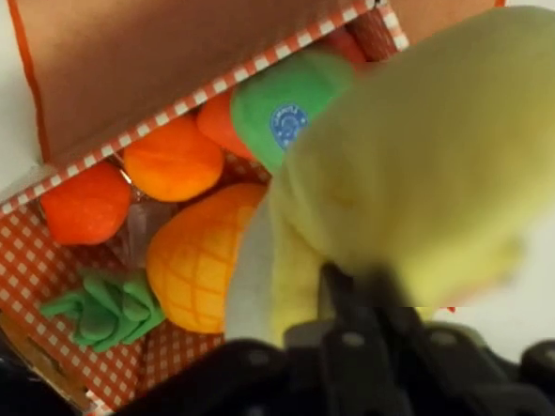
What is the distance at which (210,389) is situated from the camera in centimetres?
10.9

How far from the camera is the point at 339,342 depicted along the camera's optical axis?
0.13 m

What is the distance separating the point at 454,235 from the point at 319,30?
6.49 inches

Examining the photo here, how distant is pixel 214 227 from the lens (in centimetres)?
38.7

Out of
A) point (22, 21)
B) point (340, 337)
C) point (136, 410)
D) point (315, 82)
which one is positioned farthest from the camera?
point (22, 21)

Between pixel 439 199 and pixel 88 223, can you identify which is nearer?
pixel 439 199

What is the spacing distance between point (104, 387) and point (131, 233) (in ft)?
0.33

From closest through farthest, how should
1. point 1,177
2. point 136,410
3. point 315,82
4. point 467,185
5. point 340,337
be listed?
1. point 136,410
2. point 340,337
3. point 467,185
4. point 315,82
5. point 1,177

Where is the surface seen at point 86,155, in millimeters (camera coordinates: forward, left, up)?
(332, 93, 26)

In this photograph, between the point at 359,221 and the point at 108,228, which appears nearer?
the point at 359,221

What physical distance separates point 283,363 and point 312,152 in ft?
0.21

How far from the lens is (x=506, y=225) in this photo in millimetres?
159

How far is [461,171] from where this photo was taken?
15.7 cm

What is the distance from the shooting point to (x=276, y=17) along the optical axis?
39.4 cm

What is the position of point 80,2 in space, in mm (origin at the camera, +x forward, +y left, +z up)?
(384, 111, 116)

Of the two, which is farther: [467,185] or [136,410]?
[467,185]

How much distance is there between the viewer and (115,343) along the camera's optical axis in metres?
0.41

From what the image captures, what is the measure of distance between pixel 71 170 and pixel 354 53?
0.15m

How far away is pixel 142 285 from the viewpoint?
16.13 inches

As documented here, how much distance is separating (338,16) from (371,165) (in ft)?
0.50

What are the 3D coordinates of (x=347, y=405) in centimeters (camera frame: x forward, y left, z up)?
(10.0, -1.0, -2.9)

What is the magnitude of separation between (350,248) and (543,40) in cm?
6.6

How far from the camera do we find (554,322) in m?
0.55
